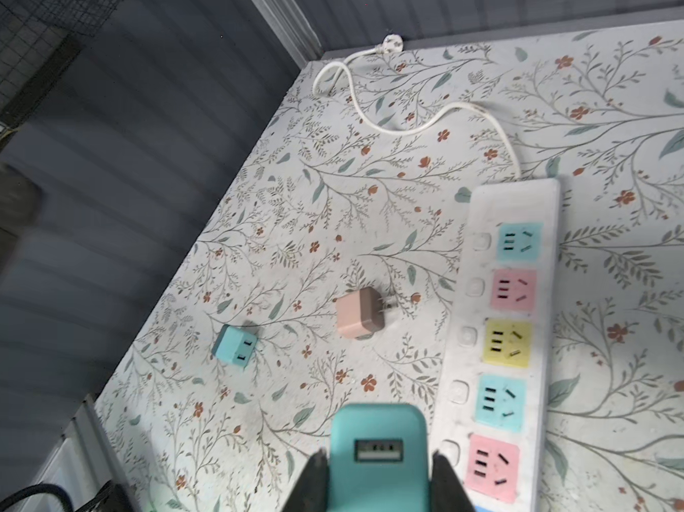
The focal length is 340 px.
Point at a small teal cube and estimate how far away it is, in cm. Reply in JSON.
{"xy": [235, 345], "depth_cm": 42.3}
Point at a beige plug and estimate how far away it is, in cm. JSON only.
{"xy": [359, 315], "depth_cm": 34.8}
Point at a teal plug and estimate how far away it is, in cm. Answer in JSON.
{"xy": [378, 498], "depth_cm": 8.2}
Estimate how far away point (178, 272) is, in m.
0.61
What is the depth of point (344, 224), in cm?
45.2
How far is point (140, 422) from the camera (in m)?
0.50
